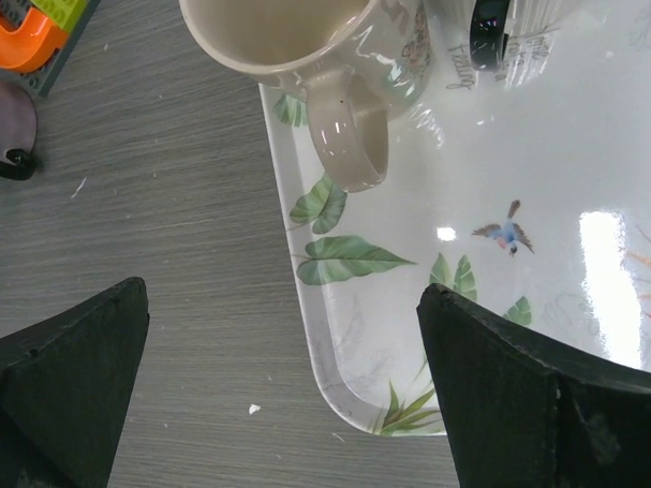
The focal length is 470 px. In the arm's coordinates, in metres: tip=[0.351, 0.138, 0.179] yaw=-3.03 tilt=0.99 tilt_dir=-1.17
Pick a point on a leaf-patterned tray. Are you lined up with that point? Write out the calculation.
Leaf-patterned tray: at (560, 198)
Going straight down, the gripper lands at: (385, 277)
Error right in the picture ≈ 0.100 m
Error up in the picture ≈ 0.045 m
Picture right, in the arm's axes = (cos(yaw), sin(yaw)) = (cos(-3.03), sin(-3.03)) = (-0.994, -0.111)
Picture up, in the arm's axes = (-sin(yaw), cos(yaw)) = (0.111, -0.994)
Move = error right × picture right + error up × picture up = 0.100 × (-0.994, -0.111) + 0.045 × (0.111, -0.994) = (-0.094, -0.056) m
New position = tip + move = (0.351, 0.138) + (-0.094, -0.056) = (0.257, 0.082) m
Distance to move = √((-0.094)² + (-0.056)²) = 0.109 m
Lined up (within 0.02 m)? 0.109 ≥ 0.02, so no
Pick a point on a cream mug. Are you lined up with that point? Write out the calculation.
Cream mug: at (329, 13)
Going straight down, the gripper lands at: (385, 277)
Error right in the picture ≈ -0.023 m
Error up in the picture ≈ 0.160 m
Picture right, in the arm's axes = (cos(yaw), sin(yaw)) = (cos(-3.03), sin(-3.03)) = (-0.994, -0.111)
Picture up, in the arm's axes = (-sin(yaw), cos(yaw)) = (0.111, -0.994)
Move = error right × picture right + error up × picture up = -0.023 × (-0.994, -0.111) + 0.160 × (0.111, -0.994) = (0.041, -0.156) m
New position = tip + move = (0.351, 0.138) + (0.041, -0.156) = (0.392, -0.018) m
Distance to move = √(0.041² + (-0.156)²) = 0.161 m
Lined up (within 0.02 m)? 0.161 ≥ 0.02, so no
